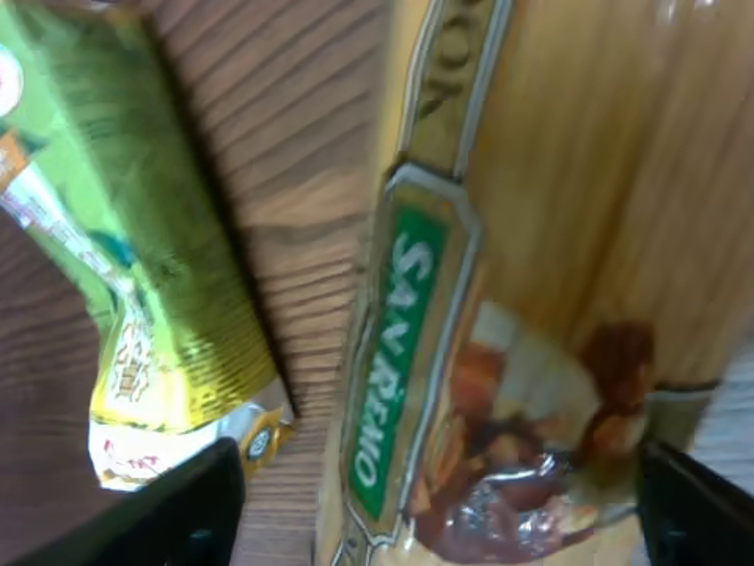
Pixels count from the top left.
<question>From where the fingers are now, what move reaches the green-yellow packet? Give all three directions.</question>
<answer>Left by 8.8 centimetres, up by 5.6 centimetres and forward by 4.9 centimetres.</answer>
